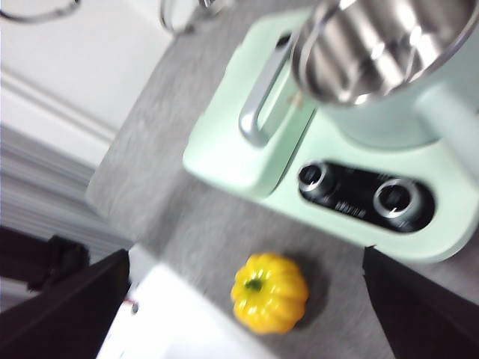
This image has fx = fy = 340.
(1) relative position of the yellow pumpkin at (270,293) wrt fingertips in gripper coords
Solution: 2.4 cm to the right / 15.8 cm down / 16.9 cm forward
